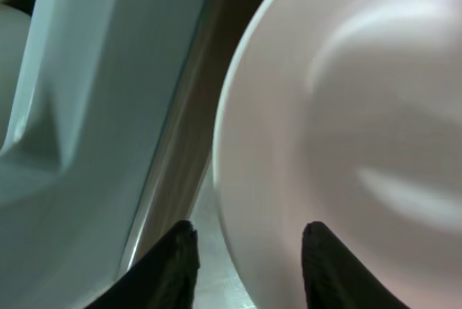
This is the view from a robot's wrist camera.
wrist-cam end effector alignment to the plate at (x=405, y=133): 2.0 inches right, then 0.7 inches up
